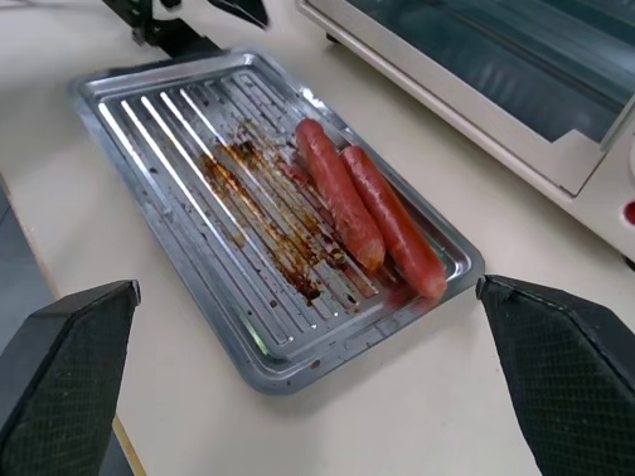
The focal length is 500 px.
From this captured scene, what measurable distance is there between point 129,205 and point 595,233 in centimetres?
25.3

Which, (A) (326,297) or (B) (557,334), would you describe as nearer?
(B) (557,334)

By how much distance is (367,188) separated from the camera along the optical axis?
274mm

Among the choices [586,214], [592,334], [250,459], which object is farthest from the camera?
[586,214]

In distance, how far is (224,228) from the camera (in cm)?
25.5

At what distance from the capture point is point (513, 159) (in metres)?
0.291

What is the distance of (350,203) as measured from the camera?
0.261m

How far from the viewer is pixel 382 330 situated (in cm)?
22.5

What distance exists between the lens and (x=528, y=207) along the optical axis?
1.034ft

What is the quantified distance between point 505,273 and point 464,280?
37mm

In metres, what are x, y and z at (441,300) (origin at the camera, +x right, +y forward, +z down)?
(0.060, 0.244, 0.031)

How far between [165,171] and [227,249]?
0.067 metres

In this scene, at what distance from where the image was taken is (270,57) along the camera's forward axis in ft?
1.202

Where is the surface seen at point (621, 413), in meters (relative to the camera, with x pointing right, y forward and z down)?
(0.039, 0.064, 0.022)

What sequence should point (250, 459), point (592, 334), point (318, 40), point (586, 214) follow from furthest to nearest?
1. point (318, 40)
2. point (586, 214)
3. point (250, 459)
4. point (592, 334)

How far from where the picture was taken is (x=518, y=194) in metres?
0.322

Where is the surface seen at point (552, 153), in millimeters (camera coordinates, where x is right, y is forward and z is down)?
(126, 274, -46)

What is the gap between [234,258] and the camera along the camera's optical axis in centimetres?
24.3

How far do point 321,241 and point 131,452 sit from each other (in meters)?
0.133

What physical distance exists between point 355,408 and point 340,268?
6.8 cm

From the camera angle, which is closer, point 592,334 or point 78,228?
point 592,334

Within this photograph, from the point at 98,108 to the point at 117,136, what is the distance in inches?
1.21
